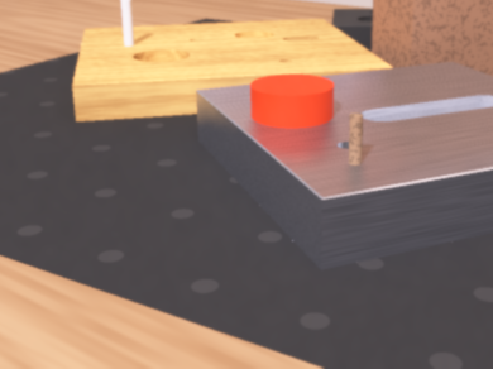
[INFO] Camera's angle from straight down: 67°
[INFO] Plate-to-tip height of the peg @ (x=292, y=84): 13 millimetres
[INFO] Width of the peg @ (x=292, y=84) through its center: 34 millimetres
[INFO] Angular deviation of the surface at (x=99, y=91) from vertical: 0°
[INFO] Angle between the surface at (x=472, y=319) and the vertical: 90°
